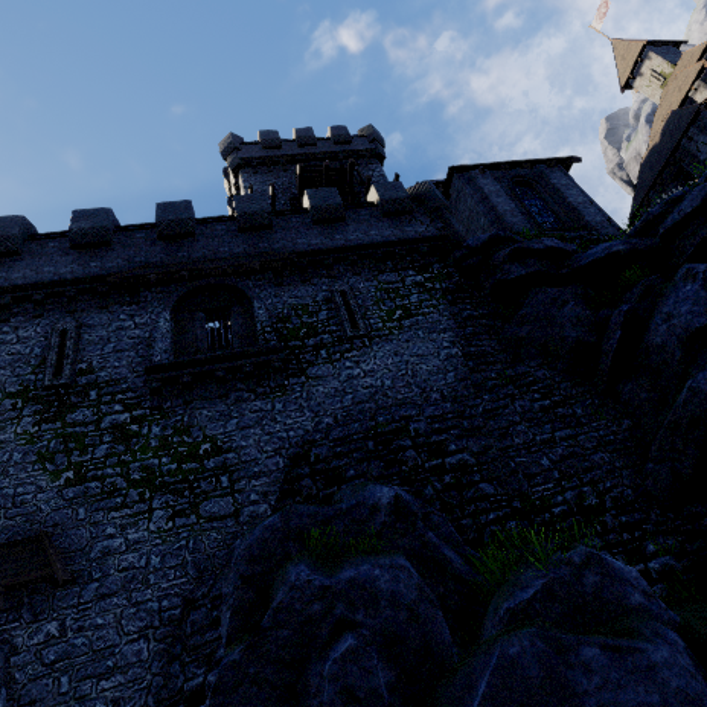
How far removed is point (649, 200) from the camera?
1033 inches

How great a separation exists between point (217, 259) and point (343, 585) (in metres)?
12.7

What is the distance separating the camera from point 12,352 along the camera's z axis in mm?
15494

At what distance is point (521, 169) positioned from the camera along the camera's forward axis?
2383 cm

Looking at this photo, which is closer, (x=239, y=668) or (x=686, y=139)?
(x=239, y=668)

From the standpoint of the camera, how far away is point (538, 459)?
45.5 ft

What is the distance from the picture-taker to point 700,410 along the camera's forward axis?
12543mm

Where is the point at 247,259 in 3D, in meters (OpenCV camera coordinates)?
(-3.79, -3.47, 17.37)

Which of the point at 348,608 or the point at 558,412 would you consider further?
the point at 558,412

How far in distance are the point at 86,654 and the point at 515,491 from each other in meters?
10.6

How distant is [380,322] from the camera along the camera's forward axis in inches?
680

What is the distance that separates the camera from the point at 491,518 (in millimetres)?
12513

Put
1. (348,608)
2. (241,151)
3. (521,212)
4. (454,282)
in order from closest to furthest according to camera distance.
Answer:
(348,608)
(454,282)
(521,212)
(241,151)

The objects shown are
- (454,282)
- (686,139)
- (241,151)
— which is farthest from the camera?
(241,151)

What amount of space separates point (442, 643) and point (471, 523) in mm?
4269

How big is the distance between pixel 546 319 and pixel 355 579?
1159cm

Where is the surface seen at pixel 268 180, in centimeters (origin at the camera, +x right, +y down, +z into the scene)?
(-553, -1152, 3118)

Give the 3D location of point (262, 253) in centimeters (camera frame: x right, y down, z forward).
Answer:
(-342, -389, 1829)

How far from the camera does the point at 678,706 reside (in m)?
6.63

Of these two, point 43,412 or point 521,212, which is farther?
point 521,212

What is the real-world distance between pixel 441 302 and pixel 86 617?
1370 cm

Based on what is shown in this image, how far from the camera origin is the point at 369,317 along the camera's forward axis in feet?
57.0

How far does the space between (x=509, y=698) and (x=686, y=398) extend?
31.5ft
